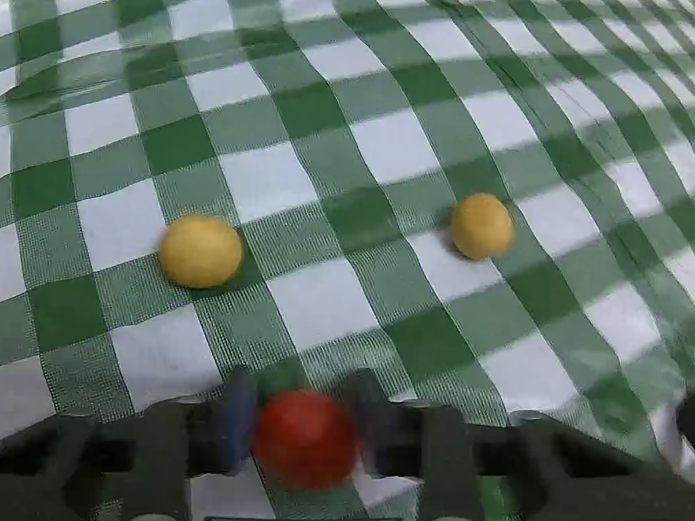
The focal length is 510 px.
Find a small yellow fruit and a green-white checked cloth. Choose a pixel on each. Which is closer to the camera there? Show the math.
Small yellow fruit: at (200, 252), depth ~ 16.7 cm
Green-white checked cloth: at (59, 26), depth ~ 23.2 cm
Depths: 16.7 < 23.2
Closer to the camera: small yellow fruit
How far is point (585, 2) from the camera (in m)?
0.308
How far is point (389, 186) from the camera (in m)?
0.206
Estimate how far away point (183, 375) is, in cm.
16.2
